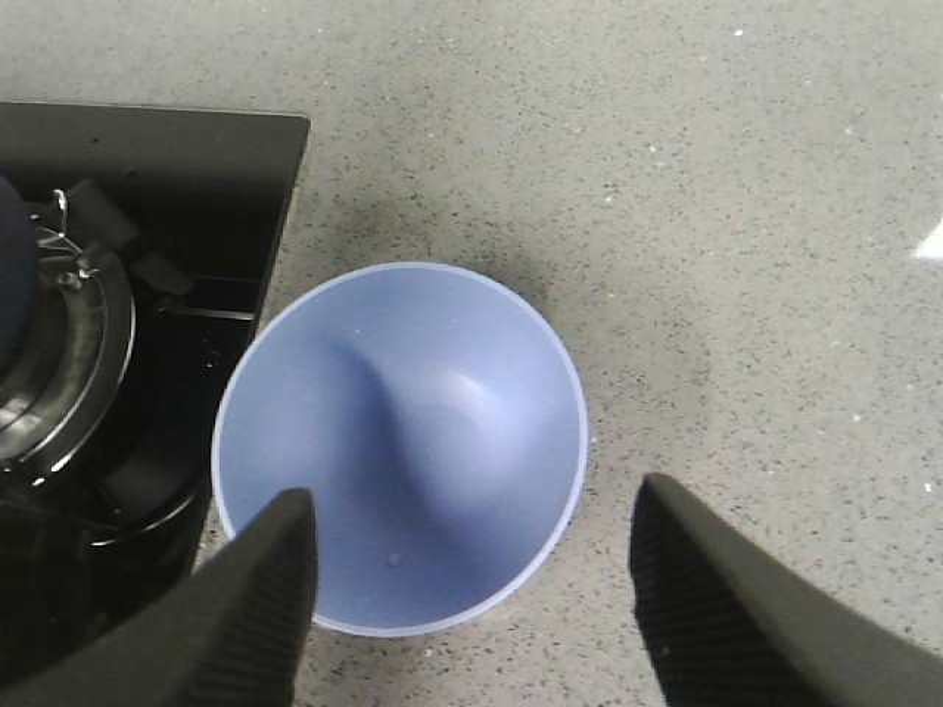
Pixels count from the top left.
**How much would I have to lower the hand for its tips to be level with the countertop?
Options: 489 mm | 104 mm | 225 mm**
225 mm

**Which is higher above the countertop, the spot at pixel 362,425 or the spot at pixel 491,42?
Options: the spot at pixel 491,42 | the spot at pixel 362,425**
the spot at pixel 362,425

